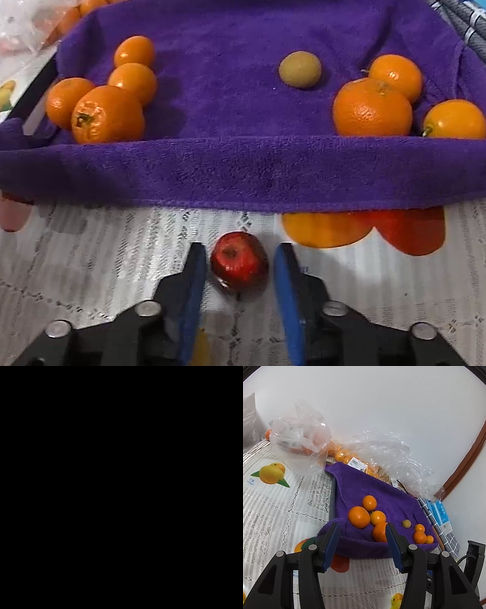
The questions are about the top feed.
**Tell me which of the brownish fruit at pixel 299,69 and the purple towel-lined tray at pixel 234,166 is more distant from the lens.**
the brownish fruit

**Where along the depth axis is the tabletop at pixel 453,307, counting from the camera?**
roughly 3.8 inches

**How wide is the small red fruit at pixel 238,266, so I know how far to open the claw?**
roughly 0.9 inches

